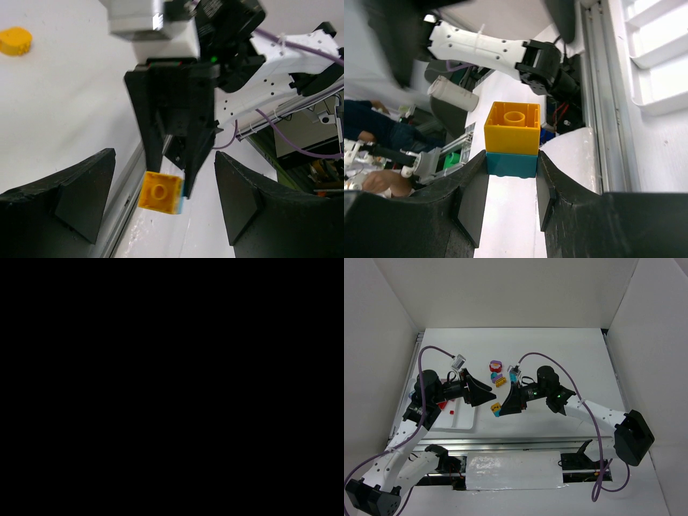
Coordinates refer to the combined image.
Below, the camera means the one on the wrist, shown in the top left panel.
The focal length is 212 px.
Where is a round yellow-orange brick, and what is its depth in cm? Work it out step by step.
Pixel: (15, 41)
Endpoints: (16, 27), (16, 55)
Size in pixels = 55 − 27 = 28 px
Real size ≈ 5.8 cm
Depth = focal length × real size ÷ size in pixels = 212 × 5.8 ÷ 28 = 43.9 cm
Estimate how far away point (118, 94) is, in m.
0.575
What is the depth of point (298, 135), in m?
3.644
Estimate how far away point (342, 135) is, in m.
0.648
